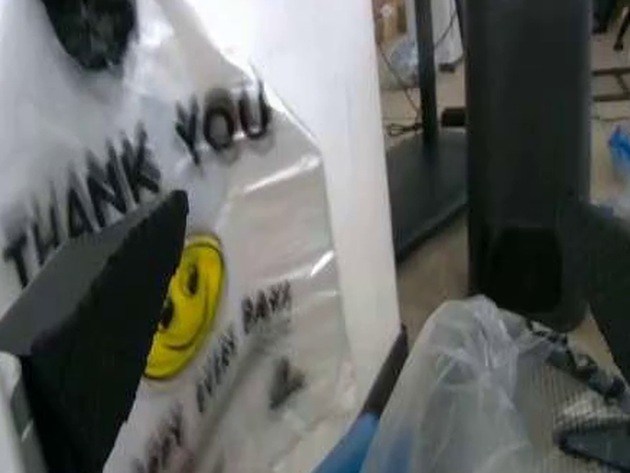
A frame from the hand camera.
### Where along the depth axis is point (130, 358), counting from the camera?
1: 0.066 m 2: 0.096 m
2

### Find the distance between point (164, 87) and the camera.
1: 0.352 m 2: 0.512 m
1

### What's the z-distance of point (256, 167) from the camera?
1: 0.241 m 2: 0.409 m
2

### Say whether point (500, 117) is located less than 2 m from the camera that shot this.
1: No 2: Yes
2

